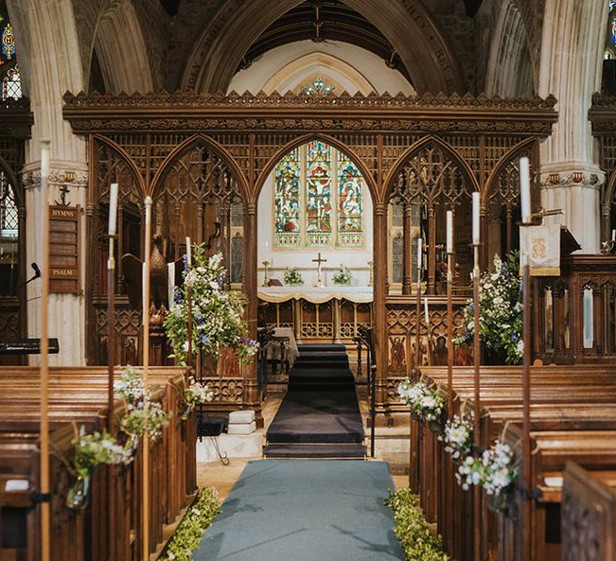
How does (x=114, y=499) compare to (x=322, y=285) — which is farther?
(x=322, y=285)

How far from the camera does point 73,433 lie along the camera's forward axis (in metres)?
2.79

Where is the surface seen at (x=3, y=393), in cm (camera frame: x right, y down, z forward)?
(-174, 64, 389)

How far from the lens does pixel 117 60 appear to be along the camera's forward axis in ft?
34.3

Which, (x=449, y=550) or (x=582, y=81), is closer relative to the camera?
(x=449, y=550)

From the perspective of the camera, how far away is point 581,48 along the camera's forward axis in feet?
24.8

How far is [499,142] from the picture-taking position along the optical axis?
7.69 m

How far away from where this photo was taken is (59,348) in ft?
22.3

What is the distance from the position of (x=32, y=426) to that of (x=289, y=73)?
1593 centimetres

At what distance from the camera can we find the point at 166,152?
767 cm

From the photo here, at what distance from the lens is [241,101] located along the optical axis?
752 cm

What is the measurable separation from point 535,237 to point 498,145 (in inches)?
97.6

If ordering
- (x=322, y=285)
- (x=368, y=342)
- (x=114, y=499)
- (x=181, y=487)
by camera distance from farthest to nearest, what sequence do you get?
(x=322, y=285) > (x=368, y=342) > (x=181, y=487) > (x=114, y=499)

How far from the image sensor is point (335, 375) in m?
9.64

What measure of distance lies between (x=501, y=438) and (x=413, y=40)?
10491mm

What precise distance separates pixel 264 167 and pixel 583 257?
3.52 m

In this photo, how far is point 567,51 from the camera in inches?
300

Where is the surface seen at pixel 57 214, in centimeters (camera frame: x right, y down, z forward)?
(-273, -72, 738)

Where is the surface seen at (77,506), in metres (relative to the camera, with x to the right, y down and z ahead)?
(-0.90, 0.88, 2.66)

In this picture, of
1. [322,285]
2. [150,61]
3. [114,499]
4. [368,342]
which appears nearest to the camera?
[114,499]

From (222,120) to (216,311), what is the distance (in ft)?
8.02

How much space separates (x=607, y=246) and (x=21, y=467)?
5.68m

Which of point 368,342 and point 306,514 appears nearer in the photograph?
point 306,514
